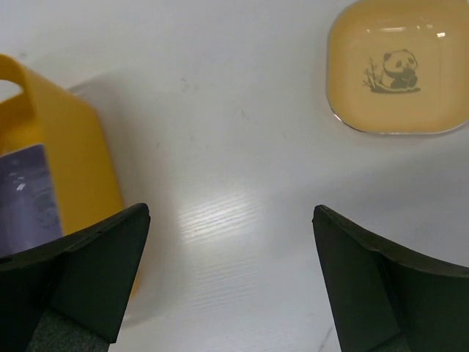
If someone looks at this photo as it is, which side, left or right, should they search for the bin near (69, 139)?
left

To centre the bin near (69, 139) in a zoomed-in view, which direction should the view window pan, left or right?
left

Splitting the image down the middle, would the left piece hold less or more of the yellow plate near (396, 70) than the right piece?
less

